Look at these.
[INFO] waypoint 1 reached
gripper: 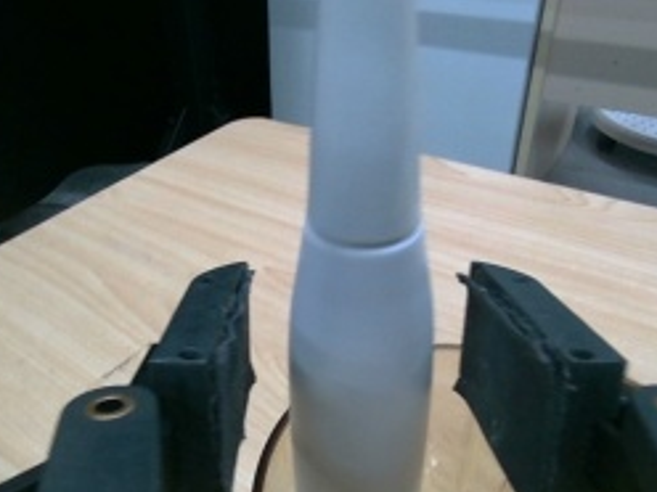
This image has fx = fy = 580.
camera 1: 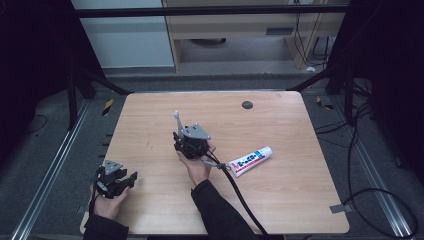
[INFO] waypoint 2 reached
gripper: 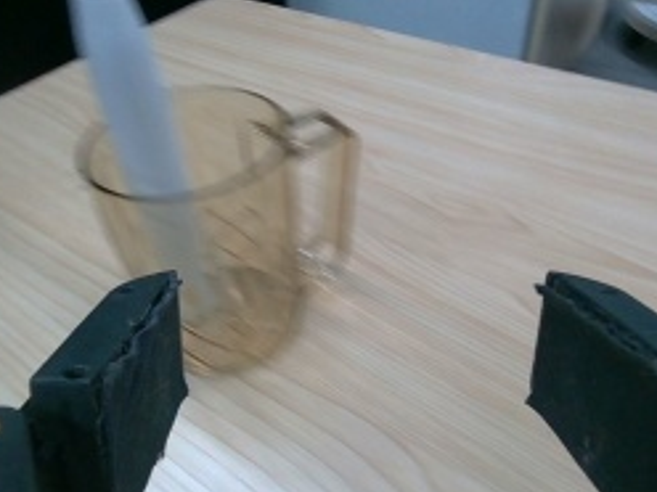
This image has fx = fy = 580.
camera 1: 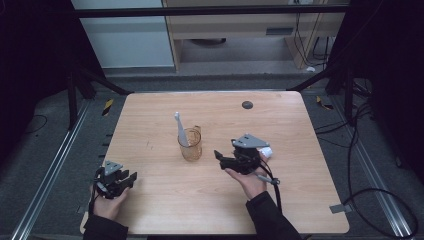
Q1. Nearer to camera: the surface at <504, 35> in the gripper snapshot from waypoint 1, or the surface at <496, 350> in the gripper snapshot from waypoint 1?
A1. The surface at <496, 350> in the gripper snapshot from waypoint 1

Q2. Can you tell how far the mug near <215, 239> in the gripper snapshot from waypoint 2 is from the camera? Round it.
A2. 20 centimetres

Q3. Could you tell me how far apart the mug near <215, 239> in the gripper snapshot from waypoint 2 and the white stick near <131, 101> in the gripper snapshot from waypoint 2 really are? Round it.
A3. 6 centimetres

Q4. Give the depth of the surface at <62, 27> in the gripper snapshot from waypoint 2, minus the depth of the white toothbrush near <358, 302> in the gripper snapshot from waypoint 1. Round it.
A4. 131 centimetres

